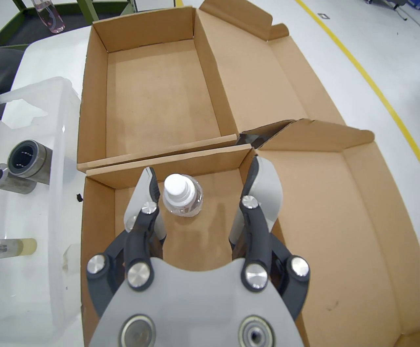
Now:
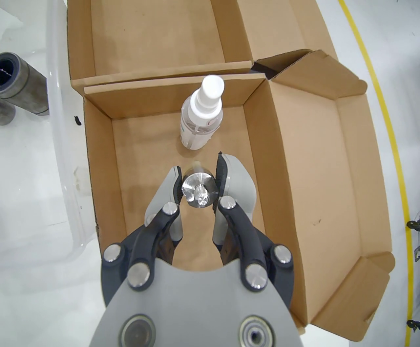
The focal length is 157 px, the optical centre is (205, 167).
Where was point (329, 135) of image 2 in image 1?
[339, 192]
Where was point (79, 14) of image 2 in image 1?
[94, 104]
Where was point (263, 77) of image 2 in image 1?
[250, 147]
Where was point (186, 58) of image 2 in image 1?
[184, 130]
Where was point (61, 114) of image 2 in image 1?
[60, 199]
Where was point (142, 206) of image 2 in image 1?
hidden
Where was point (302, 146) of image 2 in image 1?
[302, 213]
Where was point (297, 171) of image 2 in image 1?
[299, 245]
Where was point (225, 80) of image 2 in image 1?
[212, 154]
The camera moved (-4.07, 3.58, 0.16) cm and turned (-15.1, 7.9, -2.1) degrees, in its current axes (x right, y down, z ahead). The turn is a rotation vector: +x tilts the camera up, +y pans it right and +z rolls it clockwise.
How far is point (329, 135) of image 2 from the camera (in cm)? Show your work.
In image 1: (339, 192)
Lens distortion: too large to triangulate
Estimated depth ≈ 25.7 cm
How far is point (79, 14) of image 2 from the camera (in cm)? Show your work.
In image 1: (94, 104)
Lens distortion: too large to triangulate
Estimated depth ≈ 18.9 cm
